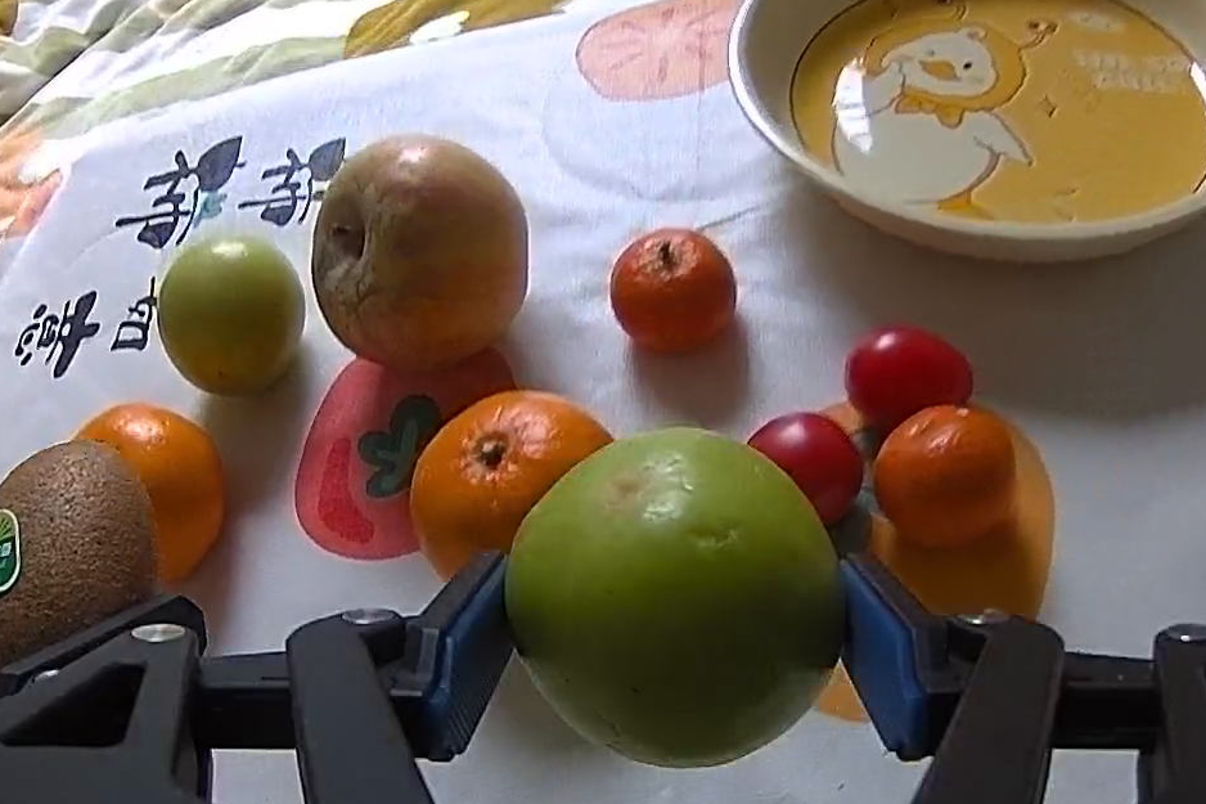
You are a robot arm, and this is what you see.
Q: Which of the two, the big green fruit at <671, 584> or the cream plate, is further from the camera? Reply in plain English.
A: When the big green fruit at <671, 584> and the cream plate are compared by camera distance, the farther is the cream plate.
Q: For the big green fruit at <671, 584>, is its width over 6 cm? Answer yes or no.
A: no
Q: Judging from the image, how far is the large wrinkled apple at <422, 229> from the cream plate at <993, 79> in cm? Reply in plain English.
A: The real-world distance between the large wrinkled apple at <422, 229> and the cream plate at <993, 79> is approximately 21.8 cm.
